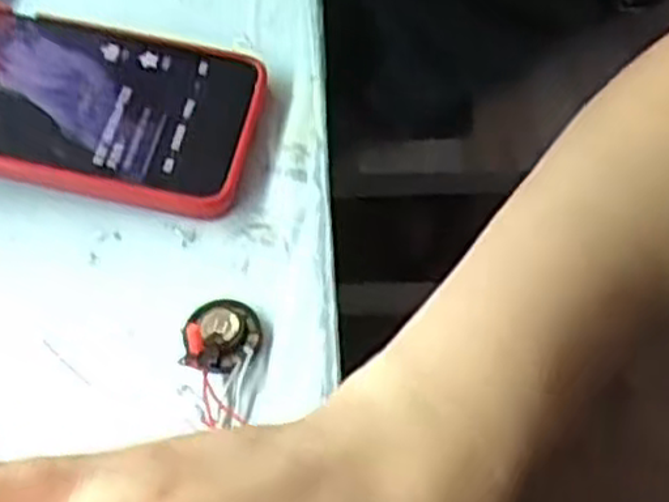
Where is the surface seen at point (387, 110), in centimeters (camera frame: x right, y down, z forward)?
(4.2, -11.3, 73.8)

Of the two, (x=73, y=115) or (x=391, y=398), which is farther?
(x=73, y=115)

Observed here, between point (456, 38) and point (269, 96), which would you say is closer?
point (269, 96)

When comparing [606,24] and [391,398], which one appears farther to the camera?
[606,24]

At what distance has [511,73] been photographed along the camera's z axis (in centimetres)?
75.2

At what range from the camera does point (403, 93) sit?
741 mm

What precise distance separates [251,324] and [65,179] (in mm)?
89

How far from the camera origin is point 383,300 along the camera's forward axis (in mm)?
965

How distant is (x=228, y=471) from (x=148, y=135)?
164mm

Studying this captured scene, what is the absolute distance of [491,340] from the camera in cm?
25.8

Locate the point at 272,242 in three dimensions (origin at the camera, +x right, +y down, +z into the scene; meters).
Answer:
(-0.022, -0.003, 0.332)

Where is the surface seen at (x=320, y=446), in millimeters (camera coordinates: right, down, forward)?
(-3, 47, 227)

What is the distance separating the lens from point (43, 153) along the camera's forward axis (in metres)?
0.334

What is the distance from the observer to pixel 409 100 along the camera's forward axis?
29.12 inches

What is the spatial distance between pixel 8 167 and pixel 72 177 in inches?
0.92

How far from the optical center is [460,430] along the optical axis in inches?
9.22

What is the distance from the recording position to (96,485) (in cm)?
21.3

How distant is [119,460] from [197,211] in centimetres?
13.0

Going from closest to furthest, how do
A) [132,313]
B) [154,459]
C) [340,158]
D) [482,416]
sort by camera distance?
[154,459]
[482,416]
[132,313]
[340,158]

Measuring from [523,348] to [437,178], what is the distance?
1.616 ft

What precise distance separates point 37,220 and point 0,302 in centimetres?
3.4

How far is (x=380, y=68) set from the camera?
73.5 cm

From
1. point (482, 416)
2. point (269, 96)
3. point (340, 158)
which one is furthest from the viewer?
point (340, 158)
